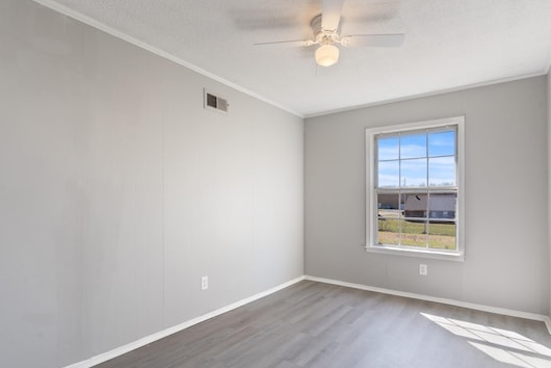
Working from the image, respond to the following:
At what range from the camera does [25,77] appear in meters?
2.03

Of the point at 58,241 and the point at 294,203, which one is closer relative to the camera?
the point at 58,241

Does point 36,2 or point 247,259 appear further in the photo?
point 247,259

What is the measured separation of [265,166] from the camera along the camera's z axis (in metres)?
4.17

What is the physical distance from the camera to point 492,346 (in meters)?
2.62

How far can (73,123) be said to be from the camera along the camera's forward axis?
226 cm

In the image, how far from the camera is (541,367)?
2.30 meters

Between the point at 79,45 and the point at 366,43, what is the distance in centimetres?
213

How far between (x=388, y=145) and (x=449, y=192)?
1.00 m

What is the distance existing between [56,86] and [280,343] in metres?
2.67

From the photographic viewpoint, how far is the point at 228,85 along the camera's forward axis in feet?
11.8

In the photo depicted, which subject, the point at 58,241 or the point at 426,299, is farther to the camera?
the point at 426,299

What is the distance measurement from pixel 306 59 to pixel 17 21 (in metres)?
2.20

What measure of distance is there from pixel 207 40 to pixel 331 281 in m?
3.63

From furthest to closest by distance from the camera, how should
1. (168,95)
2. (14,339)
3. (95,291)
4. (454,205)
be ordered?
(454,205) → (168,95) → (95,291) → (14,339)

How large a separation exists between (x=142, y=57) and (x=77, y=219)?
148cm

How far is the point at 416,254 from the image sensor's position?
155 inches

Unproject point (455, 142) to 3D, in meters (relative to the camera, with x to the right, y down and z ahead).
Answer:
(2.21, -0.50, 3.78)

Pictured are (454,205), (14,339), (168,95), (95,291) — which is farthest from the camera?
(454,205)

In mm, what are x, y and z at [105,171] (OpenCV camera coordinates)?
(-1340, -101, 2431)

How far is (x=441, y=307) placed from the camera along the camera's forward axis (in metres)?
3.58

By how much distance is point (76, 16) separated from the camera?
2.27 meters

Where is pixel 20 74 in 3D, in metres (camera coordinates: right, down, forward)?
(-1.66, -0.71, 2.01)
